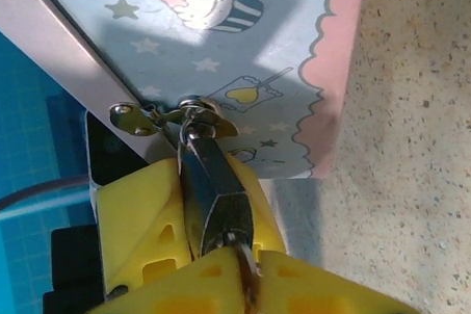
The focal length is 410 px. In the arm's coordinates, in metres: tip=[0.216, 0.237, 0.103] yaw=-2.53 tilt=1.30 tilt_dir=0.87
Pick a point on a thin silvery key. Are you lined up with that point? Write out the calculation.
Thin silvery key: pixel (246, 279)
Spot straight below the gripper: right of the image
Error right in the image: about 0.008 m (as if seen from straight overhead; perspective puts the point's pixel left of the landing spot)
Error up in the image: about 0.013 m
Image right, in the arm's axes = (cos(yaw), sin(yaw)) = (cos(-2.53), sin(-2.53)) = (-0.819, -0.574)
Image up, in the arm's axes = (-sin(yaw), cos(yaw)) = (0.574, -0.819)
Move = error right * image right + error up * image up = 0.008 * (-0.819, -0.574) + 0.013 * (0.574, -0.819) = (0.001, -0.015) m
New position = tip + move = (0.216, 0.237) + (0.001, -0.015) = (0.217, 0.222) m
Length of the move = sqrt(0.001^2 + (-0.015)^2) = 0.015 m
Lined up (within 0.02 m)? 0.015 < 0.02, so yes
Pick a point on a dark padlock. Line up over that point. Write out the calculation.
Dark padlock: pixel (213, 180)
Spot straight below the gripper: right of the image
Error right in the image: about -0.021 m
Error up in the image: about 0.010 m
Image right, in the arm's axes = (cos(yaw), sin(yaw)) = (cos(-2.53), sin(-2.53)) = (-0.819, -0.574)
Image up, in the arm's axes = (-sin(yaw), cos(yaw)) = (0.574, -0.819)
Move = error right * image right + error up * image up = -0.021 * (-0.819, -0.574) + 0.010 * (0.574, -0.819) = (0.023, 0.004) m
New position = tip + move = (0.216, 0.237) + (0.023, 0.004) = (0.239, 0.241) m
Length of the move = sqrt(0.023^2 + 0.004^2) = 0.023 m
Lined up before moving (within 0.02 m)? 0.023 >= 0.02, so no
